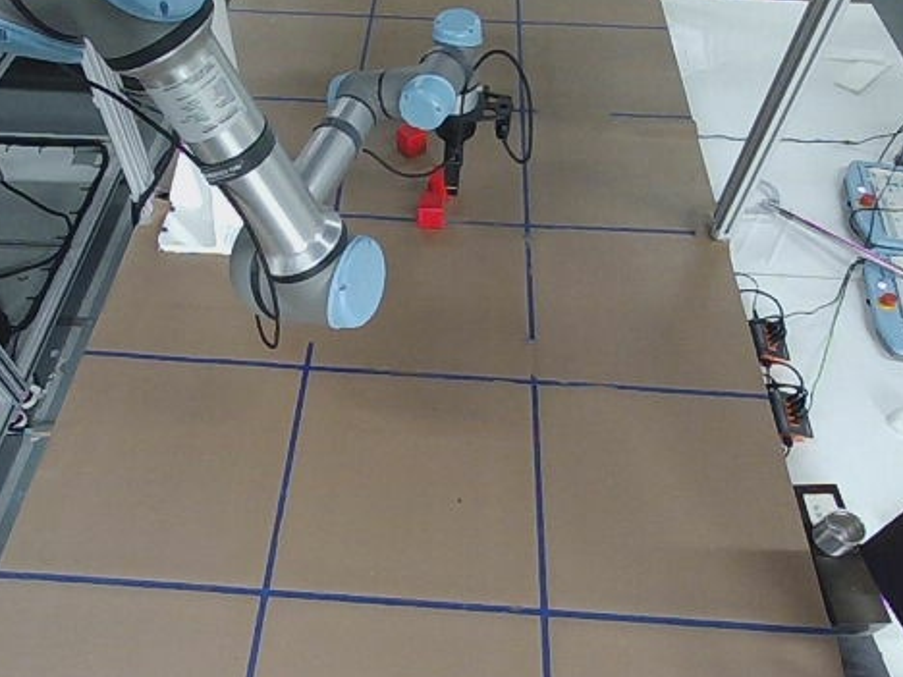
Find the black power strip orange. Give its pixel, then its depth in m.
(768, 334), 1.385 m
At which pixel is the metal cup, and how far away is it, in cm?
(834, 535), 108.2 cm
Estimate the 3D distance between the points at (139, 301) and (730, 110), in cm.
156.4
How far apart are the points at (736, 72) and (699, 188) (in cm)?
69.0
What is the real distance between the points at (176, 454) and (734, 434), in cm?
91.5
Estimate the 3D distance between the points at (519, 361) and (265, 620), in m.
0.611
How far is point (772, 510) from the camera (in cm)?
109.7
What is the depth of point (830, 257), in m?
1.567
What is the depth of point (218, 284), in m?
1.366
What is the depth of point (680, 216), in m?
1.483
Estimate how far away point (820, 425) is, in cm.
130.5
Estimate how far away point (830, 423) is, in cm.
131.3
